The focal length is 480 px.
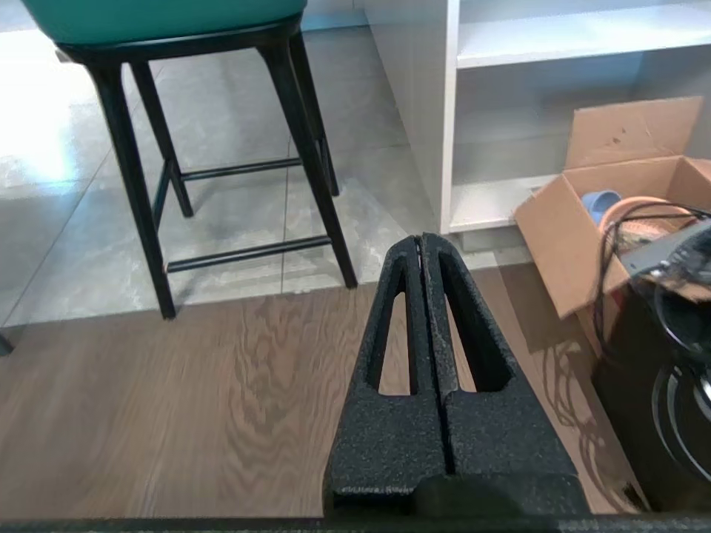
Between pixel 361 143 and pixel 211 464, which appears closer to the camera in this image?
pixel 211 464

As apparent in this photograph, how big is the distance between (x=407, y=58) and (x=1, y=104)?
1.774 metres

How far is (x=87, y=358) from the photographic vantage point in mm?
981

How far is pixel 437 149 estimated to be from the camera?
933 millimetres

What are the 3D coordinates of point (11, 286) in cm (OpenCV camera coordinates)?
(-80.7, 4.6, 116.4)

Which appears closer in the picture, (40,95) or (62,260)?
(62,260)

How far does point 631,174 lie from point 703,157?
178mm

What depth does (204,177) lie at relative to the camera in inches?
47.83

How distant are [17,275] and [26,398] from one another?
0.403 meters

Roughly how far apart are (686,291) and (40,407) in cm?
107.5

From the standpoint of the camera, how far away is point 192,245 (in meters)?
1.216

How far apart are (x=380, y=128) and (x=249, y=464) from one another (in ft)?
3.763

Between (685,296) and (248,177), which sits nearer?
(685,296)

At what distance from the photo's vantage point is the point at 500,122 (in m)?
1.213

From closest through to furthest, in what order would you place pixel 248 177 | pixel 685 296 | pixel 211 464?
pixel 685 296
pixel 211 464
pixel 248 177

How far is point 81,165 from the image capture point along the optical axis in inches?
62.03

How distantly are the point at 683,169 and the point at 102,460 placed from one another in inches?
46.42

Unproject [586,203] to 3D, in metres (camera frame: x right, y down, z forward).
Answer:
(0.446, -0.123, 0.898)

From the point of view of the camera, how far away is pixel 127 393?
910mm

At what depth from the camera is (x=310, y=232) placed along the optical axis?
3.976 ft

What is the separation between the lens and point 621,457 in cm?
72.4

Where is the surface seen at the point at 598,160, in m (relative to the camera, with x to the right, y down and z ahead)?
(0.467, -0.205, 0.893)

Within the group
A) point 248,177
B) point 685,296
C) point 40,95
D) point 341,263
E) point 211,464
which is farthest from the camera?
point 40,95
